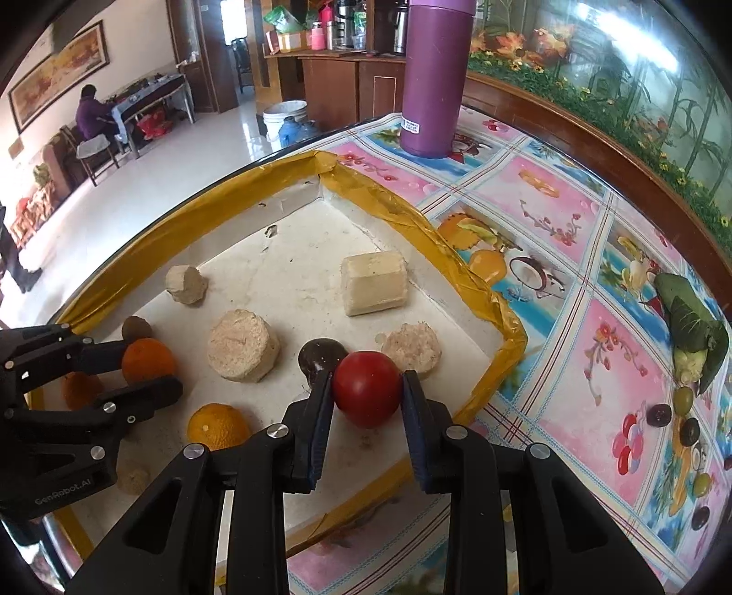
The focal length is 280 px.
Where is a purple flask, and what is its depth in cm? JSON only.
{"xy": [428, 127], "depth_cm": 24.1}
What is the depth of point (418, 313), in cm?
16.1
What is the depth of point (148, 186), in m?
1.683
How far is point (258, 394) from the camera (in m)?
0.137
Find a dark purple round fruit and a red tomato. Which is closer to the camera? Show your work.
Dark purple round fruit: pixel (319, 354), depth ≈ 12.9 cm
Red tomato: pixel (367, 381), depth ≈ 10.5 cm
Comparison: 10.5 < 12.9
Closer: red tomato
